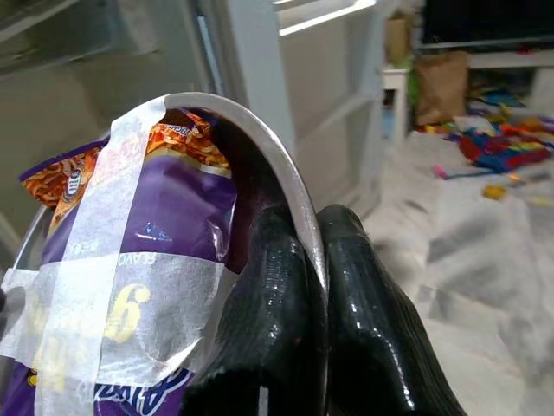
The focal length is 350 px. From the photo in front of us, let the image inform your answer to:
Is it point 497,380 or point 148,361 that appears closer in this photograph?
point 148,361

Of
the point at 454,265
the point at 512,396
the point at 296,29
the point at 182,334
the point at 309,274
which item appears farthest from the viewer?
the point at 454,265

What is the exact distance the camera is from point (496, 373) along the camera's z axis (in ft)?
2.76

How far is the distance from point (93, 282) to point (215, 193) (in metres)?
0.05

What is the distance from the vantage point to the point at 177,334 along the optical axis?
0.10 metres

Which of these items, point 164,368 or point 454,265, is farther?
point 454,265

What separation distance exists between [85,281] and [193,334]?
0.128 ft

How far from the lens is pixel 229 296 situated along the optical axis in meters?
0.07

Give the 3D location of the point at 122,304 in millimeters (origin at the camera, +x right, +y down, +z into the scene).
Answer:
(-43, 28, 99)

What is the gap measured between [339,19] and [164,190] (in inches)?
26.79

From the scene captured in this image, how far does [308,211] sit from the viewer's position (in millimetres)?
85

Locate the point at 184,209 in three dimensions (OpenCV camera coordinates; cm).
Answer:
(-2.9, 0.1, 11.1)

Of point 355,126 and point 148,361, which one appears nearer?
point 148,361

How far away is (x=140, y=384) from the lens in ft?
0.30

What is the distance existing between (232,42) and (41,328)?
55.7cm

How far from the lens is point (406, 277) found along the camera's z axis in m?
1.10

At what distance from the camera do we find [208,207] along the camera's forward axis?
4.55 inches

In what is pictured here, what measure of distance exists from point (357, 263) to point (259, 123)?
0.06 metres

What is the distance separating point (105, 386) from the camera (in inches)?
3.63

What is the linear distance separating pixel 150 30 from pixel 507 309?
1088mm

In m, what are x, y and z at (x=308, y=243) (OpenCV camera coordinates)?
(0.007, 0.008, 0.077)

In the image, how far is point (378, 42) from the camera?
796mm

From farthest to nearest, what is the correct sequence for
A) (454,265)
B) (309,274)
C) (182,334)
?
(454,265)
(182,334)
(309,274)
